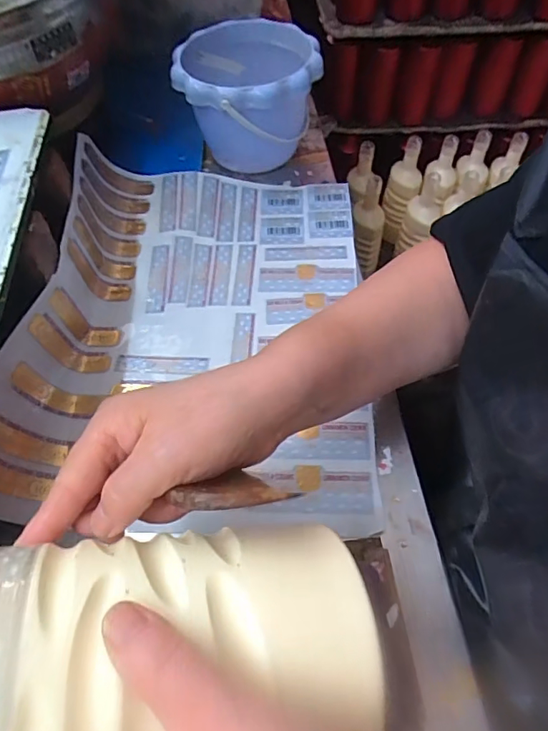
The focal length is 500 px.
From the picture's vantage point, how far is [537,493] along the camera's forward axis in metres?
0.251

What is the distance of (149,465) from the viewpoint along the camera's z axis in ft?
0.766

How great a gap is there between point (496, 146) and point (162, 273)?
0.991 metres

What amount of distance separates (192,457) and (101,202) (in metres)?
0.387

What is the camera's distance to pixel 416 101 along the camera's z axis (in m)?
1.278

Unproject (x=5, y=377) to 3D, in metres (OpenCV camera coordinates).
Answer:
(-0.203, 0.009, 0.382)

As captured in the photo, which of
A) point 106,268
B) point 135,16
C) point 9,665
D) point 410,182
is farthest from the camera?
point 410,182

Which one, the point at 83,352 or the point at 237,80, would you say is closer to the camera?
the point at 83,352

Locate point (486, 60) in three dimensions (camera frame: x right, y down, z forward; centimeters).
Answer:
(46.0, -65.9, 108.8)

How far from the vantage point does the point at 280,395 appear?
25.4 centimetres

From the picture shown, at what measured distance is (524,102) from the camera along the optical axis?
120.9cm

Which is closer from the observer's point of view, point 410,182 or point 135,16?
point 135,16

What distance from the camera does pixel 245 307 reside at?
0.484 meters

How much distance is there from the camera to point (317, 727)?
18.2cm

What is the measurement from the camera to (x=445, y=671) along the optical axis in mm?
320

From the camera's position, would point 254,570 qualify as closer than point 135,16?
Yes

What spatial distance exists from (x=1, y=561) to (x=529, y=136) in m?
1.302

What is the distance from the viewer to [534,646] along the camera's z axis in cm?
25.4

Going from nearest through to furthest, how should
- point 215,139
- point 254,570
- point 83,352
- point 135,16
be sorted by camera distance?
1. point 254,570
2. point 83,352
3. point 215,139
4. point 135,16

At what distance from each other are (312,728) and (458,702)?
176 mm

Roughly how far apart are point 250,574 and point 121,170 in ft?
1.614

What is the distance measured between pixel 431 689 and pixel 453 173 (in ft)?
3.705

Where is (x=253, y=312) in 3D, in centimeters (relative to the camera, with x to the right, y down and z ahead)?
(-1.9, -5.0, 47.9)
